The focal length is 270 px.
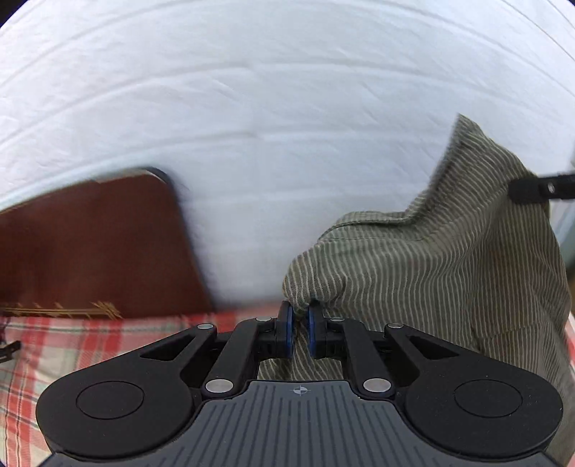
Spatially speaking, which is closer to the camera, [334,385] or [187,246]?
[334,385]

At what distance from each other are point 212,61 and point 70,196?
214 millimetres

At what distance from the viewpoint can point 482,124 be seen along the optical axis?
27.5 centimetres

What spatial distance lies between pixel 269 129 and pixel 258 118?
16mm

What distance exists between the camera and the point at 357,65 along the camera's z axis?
0.744 feet

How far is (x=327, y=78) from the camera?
23.1cm

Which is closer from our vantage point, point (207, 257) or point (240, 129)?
point (240, 129)

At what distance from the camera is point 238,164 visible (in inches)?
10.85

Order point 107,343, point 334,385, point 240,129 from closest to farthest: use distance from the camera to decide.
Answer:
point 334,385 < point 240,129 < point 107,343

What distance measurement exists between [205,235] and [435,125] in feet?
1.036

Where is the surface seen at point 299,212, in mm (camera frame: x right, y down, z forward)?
(4, -37, 323)

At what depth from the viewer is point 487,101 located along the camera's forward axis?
0.257 meters

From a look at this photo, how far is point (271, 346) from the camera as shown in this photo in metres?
0.094

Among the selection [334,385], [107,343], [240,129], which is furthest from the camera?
[107,343]

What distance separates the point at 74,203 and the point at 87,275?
111 mm

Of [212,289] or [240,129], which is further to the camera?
[212,289]

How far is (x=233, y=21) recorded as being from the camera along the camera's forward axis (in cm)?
18.0

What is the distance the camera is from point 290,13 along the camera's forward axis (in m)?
0.183

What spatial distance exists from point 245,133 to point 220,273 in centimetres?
19.9

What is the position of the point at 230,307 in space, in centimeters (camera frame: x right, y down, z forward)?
(-10.2, 10.0, 40.3)

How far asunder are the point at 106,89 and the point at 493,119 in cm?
46.7

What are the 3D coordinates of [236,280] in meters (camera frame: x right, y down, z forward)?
(-0.087, 0.054, 0.383)

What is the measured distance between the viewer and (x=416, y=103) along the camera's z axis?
0.842 ft
